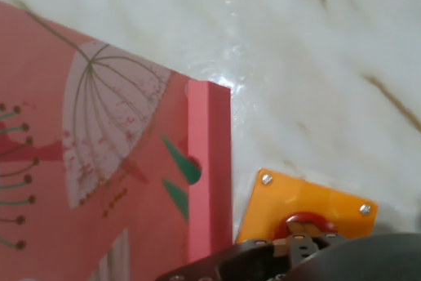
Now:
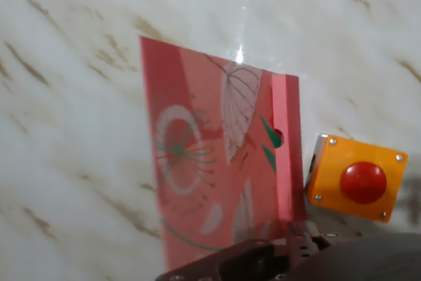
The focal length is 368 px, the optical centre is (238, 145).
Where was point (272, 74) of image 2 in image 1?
[188, 80]
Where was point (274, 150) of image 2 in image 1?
[187, 188]
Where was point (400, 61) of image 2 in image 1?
[368, 77]
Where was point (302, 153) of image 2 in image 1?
[233, 195]
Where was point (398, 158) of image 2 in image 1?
[364, 209]
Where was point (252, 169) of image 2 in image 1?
[135, 216]
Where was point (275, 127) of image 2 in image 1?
[190, 153]
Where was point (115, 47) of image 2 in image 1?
out of view
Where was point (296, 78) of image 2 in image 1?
[227, 89]
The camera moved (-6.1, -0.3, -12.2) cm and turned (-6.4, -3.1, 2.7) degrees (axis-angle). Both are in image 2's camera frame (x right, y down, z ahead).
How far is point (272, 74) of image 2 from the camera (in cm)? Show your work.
In image 1: (188, 80)
Lens distortion: small
Corrected for the turn = (188, 80) rotated by (6.4, 3.1, -2.7) degrees = (203, 39)
Shift in x = 203 - 272 = -69 px
Pixels from centre = 203 - 238 = -35 px
Depth = (focal length * move right - pixels from centre * move ahead) / shift = (368 * (-6.1) - (-35) * (-12.2)) / (-69) = (-2244.8 - 427) / (-69) = -2671.8 / (-69) = 38.7 cm
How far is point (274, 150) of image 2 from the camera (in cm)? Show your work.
In image 1: (187, 188)
Lens distortion: small
Corrected for the turn = (187, 188) rotated by (6.4, 3.1, -2.7) degrees = (209, 148)
Shift in x = 209 - 274 = -65 px
Pixels from centre = 209 - 238 = -29 px
Depth = (focal length * move right - pixels from centre * move ahead) / shift = (368 * (-6.1) - (-29) * (-12.2)) / (-65) = (-2244.8 - 353.8) / (-65) = -2598.6 / (-65) = 40.0 cm
